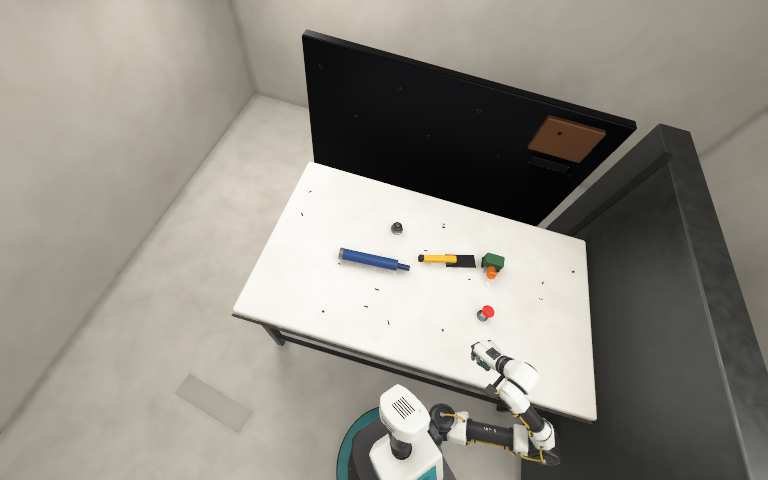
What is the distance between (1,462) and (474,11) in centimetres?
364.9

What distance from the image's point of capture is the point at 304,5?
7.636 ft

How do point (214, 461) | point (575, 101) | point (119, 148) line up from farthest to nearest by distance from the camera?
1. point (575, 101)
2. point (119, 148)
3. point (214, 461)

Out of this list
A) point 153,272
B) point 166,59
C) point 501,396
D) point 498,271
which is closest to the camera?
point 501,396

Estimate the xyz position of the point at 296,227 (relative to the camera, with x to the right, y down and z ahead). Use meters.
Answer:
(-0.432, -0.062, 1.594)

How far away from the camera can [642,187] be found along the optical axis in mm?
1569

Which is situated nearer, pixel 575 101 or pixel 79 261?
pixel 79 261

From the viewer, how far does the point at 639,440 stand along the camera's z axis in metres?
1.206

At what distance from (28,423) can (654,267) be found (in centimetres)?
317.3

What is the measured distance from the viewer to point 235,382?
192.5cm

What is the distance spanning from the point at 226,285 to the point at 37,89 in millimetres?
1323

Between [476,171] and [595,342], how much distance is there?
3.565 ft

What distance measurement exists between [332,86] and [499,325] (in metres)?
1.450

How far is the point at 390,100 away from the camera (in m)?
1.666

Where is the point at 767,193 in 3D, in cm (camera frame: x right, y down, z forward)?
(234.9, -28.5, 197.6)

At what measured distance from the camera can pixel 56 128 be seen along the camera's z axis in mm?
1528

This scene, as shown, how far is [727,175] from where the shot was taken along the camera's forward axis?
7.410 ft

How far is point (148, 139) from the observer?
2062 mm

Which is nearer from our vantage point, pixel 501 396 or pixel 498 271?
pixel 501 396

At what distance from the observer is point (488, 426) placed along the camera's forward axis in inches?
44.12

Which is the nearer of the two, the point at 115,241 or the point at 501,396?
the point at 501,396

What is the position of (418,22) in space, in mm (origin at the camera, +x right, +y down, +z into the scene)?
(238, -1502, 2228)

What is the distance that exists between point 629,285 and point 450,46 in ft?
6.260
